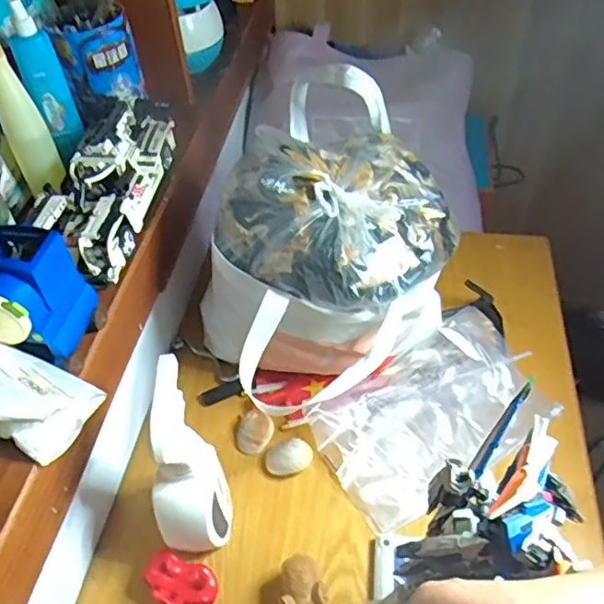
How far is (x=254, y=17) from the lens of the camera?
3.482 feet

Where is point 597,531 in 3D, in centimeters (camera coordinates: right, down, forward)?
(31.7, 24.7, 65.4)

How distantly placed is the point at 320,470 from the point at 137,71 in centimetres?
53.5

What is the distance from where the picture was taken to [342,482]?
2.246ft

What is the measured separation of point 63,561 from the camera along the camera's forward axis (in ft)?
1.999

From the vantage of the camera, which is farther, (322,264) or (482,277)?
(482,277)

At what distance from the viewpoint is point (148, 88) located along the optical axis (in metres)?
0.826

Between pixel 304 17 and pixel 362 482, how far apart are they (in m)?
0.925

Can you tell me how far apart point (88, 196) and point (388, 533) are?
1.578 ft

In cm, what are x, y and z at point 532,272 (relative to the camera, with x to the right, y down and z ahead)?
(34.5, -4.5, 91.0)

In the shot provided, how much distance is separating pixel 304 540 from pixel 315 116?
0.682m

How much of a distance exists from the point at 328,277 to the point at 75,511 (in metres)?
0.348

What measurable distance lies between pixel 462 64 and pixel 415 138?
0.209 m

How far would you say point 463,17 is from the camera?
121.9 cm

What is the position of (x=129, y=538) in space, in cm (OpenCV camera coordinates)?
(-18.7, 25.5, 65.8)

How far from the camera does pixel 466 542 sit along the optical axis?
35.3 cm

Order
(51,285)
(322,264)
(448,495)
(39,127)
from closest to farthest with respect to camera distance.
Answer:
(448,495)
(51,285)
(322,264)
(39,127)

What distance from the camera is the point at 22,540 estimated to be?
1.592 feet

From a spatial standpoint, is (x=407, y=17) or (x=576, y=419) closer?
(x=576, y=419)

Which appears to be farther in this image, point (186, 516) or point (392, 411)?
point (392, 411)

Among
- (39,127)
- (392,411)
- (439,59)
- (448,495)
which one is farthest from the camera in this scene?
(439,59)

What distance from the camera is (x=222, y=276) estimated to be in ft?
2.140

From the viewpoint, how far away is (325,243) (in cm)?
58.6
